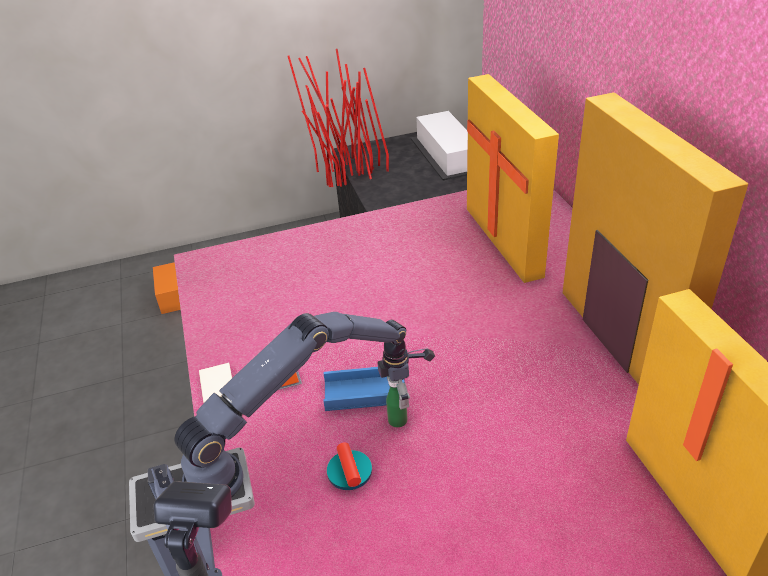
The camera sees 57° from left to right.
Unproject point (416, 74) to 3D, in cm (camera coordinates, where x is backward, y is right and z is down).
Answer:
(-391.8, 18.0, -118.5)

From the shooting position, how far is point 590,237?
6.964ft

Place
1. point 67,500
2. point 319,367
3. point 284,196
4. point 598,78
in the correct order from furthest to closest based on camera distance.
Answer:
point 284,196 > point 67,500 > point 598,78 > point 319,367

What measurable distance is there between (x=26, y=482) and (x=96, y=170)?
1.641 metres

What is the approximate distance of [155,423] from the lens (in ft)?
9.978

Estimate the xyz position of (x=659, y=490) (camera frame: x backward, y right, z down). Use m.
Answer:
(-1.773, 0.692, 0.509)

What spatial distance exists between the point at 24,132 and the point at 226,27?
3.681ft

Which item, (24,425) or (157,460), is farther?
(24,425)

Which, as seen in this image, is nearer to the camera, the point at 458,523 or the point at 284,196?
the point at 458,523

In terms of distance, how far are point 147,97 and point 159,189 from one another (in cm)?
52.2

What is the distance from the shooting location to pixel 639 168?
179.7cm

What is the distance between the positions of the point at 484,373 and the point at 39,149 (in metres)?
2.657

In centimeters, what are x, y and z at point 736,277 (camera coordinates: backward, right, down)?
(-198.1, 98.9, -2.9)

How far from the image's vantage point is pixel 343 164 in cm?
342.3

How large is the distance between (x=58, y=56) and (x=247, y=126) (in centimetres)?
95.6

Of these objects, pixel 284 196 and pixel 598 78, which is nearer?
pixel 598 78

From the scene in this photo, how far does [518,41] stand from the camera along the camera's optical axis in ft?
9.585

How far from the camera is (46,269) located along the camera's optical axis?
394.0 cm

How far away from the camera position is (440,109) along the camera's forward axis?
4090 mm

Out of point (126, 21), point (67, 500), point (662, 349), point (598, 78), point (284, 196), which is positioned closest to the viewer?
point (662, 349)

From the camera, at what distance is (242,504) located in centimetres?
153.0

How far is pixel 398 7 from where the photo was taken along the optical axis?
12.036 feet

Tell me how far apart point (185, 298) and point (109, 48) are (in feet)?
5.188
